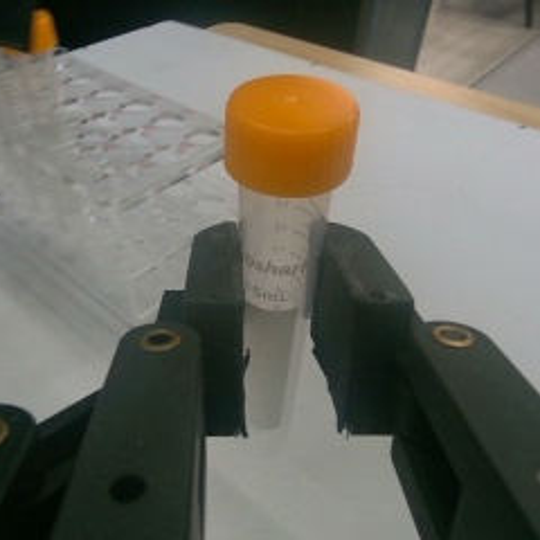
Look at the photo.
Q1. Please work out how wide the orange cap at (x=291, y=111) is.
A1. Roughly 18 mm.

